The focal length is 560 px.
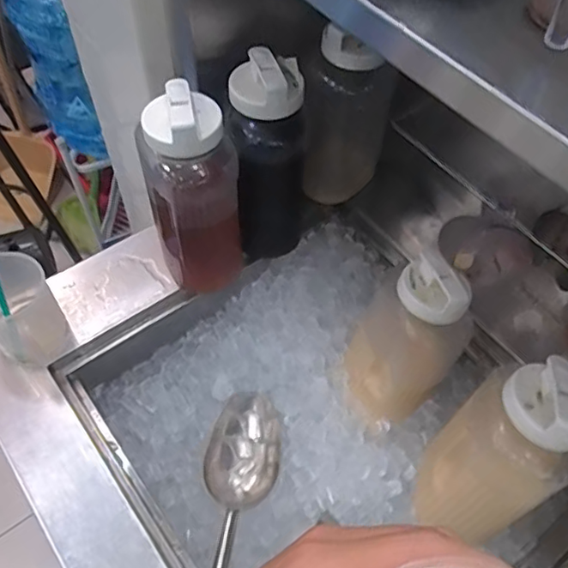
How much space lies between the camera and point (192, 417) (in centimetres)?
83.0

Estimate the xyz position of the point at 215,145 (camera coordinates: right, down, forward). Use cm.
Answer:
(-7.4, -14.9, 60.3)

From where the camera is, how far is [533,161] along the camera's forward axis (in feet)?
2.12

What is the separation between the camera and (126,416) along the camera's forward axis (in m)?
0.79

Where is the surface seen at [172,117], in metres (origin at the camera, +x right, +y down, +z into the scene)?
(-0.114, -0.171, 0.573)

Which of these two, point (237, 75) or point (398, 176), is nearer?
point (237, 75)

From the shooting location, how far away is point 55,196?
177.1 cm

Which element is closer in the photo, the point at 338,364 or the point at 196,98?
the point at 196,98

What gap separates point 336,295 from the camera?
0.84 meters

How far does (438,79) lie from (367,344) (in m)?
0.35

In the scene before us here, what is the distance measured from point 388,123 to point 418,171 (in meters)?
0.10

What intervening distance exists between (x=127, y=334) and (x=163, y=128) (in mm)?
303

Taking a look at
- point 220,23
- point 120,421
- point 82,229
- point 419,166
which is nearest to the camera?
point 220,23

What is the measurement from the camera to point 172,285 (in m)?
0.78

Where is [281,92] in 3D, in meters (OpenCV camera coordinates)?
(-0.002, -0.210, 0.611)

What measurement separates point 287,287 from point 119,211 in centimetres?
79.8

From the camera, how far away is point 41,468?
2.075 feet

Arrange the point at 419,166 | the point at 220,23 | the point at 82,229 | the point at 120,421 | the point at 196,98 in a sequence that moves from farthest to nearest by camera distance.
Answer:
the point at 82,229 → the point at 419,166 → the point at 120,421 → the point at 220,23 → the point at 196,98

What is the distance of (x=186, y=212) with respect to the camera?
0.62 metres

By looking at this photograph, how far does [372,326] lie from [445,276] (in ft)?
0.47

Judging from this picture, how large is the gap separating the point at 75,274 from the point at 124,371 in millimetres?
160

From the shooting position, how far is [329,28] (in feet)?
2.22

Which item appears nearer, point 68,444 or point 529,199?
point 68,444
